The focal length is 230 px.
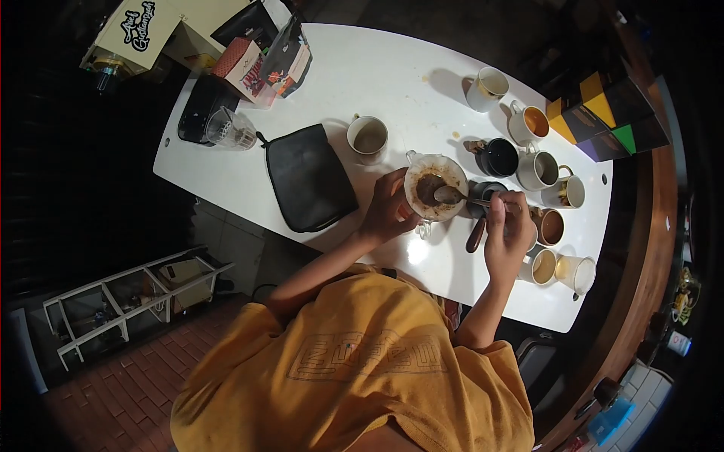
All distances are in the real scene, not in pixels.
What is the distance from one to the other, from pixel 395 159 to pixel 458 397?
43.8cm

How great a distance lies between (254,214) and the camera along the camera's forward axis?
0.520 m

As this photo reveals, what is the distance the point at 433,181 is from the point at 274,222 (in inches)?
13.94

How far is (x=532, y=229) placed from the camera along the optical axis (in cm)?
21.9

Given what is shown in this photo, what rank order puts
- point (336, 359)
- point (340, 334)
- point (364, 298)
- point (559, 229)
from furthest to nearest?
1. point (559, 229)
2. point (364, 298)
3. point (340, 334)
4. point (336, 359)

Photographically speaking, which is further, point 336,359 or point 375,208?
point 375,208

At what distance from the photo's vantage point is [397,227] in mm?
385

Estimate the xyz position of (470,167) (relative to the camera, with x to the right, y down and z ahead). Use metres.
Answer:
(0.255, -0.127, 0.454)

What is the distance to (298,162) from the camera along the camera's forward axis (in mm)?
500

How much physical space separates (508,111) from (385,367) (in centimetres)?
59.2

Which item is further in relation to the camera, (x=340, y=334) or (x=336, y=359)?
(x=340, y=334)

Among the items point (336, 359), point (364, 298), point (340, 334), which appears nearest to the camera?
point (336, 359)

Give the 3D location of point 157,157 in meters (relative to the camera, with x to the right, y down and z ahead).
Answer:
(-0.719, -0.249, 0.589)

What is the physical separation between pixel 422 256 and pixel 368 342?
26.7 cm

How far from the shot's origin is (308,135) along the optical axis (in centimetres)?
49.6

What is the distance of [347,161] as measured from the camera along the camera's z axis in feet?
1.602

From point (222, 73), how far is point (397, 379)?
0.598 meters

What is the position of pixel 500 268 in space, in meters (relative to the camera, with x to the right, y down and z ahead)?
(0.184, 0.055, 0.247)

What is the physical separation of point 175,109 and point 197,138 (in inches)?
10.62

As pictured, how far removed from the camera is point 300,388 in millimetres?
178

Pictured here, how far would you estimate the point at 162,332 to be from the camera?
0.839 m

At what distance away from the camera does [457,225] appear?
1.510 feet

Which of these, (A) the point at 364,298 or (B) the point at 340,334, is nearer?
(B) the point at 340,334
